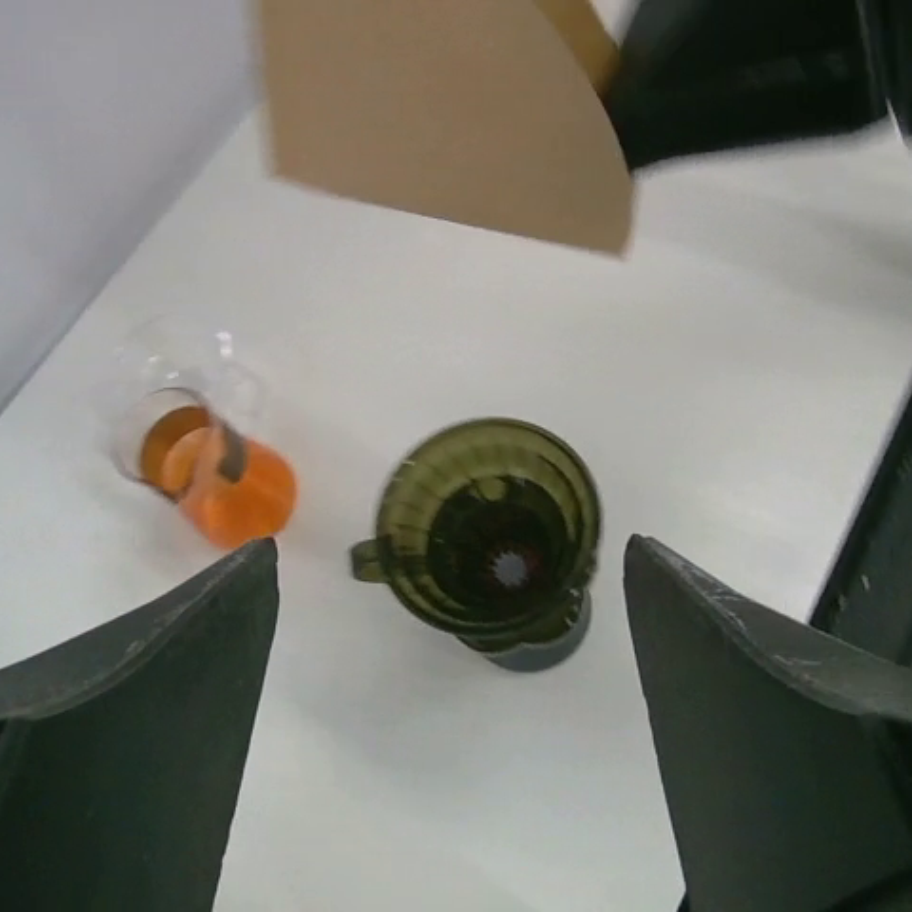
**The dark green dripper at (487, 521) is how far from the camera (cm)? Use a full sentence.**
The dark green dripper at (487, 521) has a depth from the camera of 40.0 centimeters.

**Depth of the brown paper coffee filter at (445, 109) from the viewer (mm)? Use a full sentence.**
Looking through the camera, the brown paper coffee filter at (445, 109) is about 177 millimeters away.

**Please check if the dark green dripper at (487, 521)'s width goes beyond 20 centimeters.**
no

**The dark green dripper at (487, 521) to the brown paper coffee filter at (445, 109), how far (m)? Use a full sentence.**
The real-world distance between the dark green dripper at (487, 521) and the brown paper coffee filter at (445, 109) is approximately 0.253 meters.

